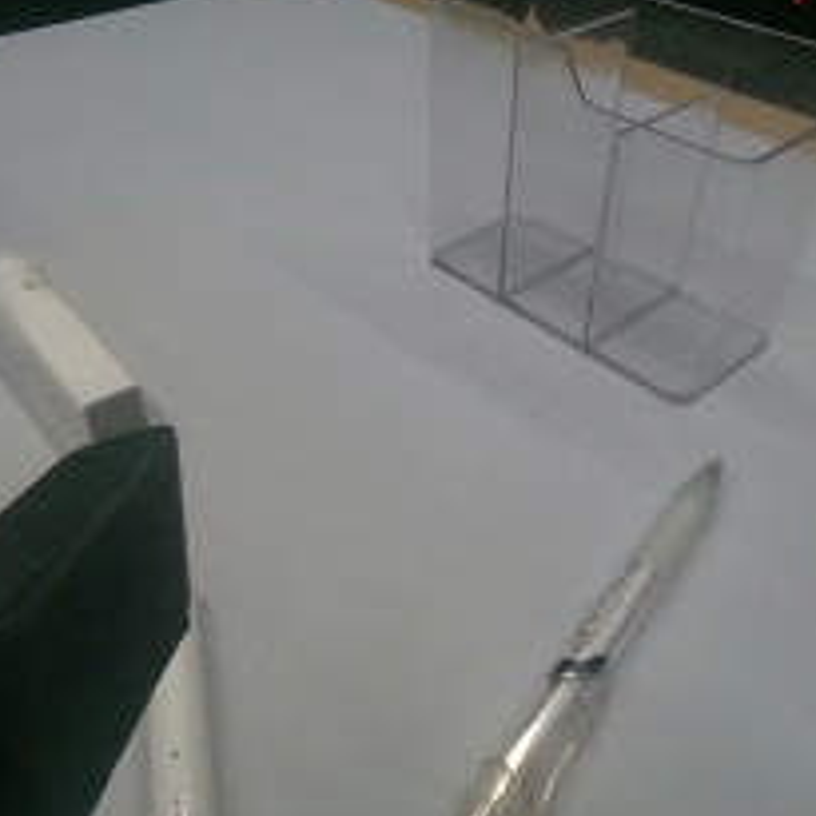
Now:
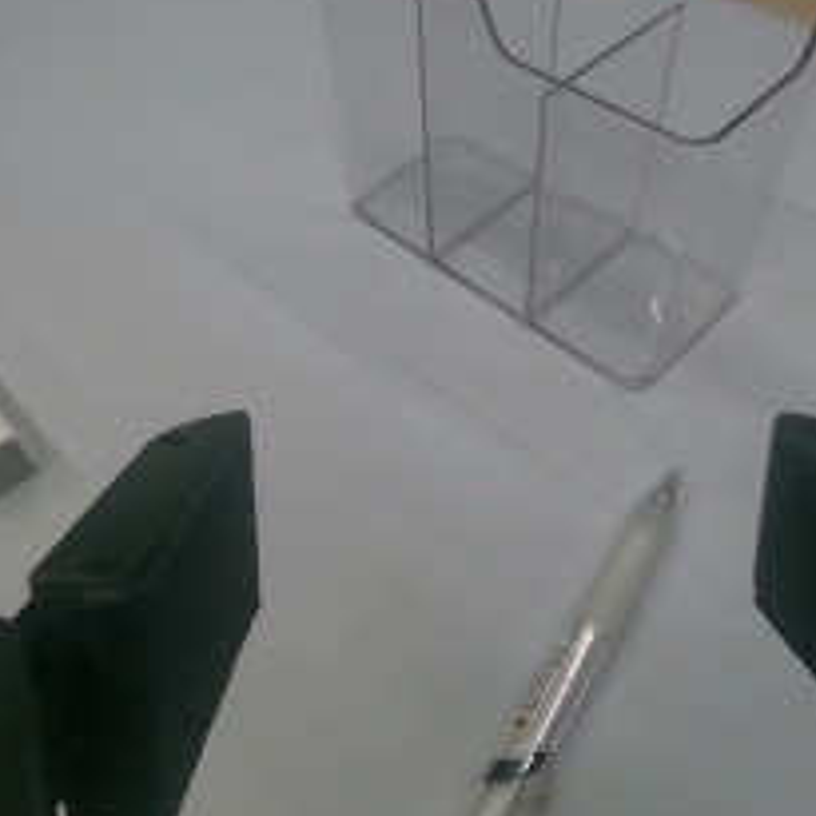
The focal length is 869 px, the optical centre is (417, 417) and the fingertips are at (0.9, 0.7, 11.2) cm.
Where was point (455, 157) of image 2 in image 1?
[526, 231]
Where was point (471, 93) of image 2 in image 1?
[553, 152]
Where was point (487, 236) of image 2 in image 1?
[551, 284]
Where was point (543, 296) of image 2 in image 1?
[598, 329]
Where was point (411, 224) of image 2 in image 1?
[484, 271]
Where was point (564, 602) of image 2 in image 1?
[619, 551]
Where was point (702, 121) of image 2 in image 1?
[748, 149]
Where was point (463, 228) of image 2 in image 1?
[530, 276]
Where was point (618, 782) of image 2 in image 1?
[669, 699]
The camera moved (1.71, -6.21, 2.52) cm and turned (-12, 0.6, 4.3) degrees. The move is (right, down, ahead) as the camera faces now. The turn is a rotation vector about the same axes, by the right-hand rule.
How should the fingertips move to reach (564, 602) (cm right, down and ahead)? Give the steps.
Same point in image 1: (619, 551)
Lens distortion: small
Without the rotation = (619, 551) rotated by (12, -0.6, -4.3) degrees = (610, 353)
Disparity in y = 353 − 602 = -249 px
Pixels from centre = 353 − 417 = -64 px
Depth = (focal length × move down − pixels from centre × move ahead) ÷ disparity = (869 × (-6.21) − (-64) × 2.52) ÷ (-249) = (-5396.49 − (-161.28)) ÷ (-249) = -5235.21 ÷ (-249) = 21.0 cm
Right of the camera = (x − centre x) × depth ÷ focal length = (564 − 417) × 21.0 ÷ 869 = 3.6 cm
Down from the camera = (y − centre y) × depth ÷ focal length = (602 − 417) × 21.0 ÷ 869 = 4.5 cm
Offset = (right, down, depth) − fingertips = (3.6, 4.5, 21.0) − (0.9, 0.7, 11.2) = (2.7, 3.8, 9.8) cm
Between the fingers? no
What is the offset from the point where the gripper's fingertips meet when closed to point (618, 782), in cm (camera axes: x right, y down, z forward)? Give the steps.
Same point in image 1: (669, 699)
Lens distortion: small
Without the rotation = (669, 699) rotated by (12, -0.6, -4.3) degrees = (662, 489)
Disparity in y = 489 − 782 = -293 px
Pixels from centre = 489 − 417 = 72 px
Depth = (focal length × move down − pixels from centre × move ahead) ÷ disparity = (869 × (-6.21) − 72 × 2.52) ÷ (-293) = (-5396.49 − 181.44) ÷ (-293) = -5577.93 ÷ (-293) = 19.0 cm
Right of the camera = (x − centre x) × depth ÷ focal length = (618 − 417) × 19.0 ÷ 869 = 4.4 cm
Down from the camera = (y − centre y) × depth ÷ focal length = (782 − 417) × 19.0 ÷ 869 = 8.0 cm
Offset = (right, down, depth) − fingertips = (4.4, 8.0, 19.0) − (0.9, 0.7, 11.2) = (3.5, 7.3, 7.8) cm
Between the fingers? no
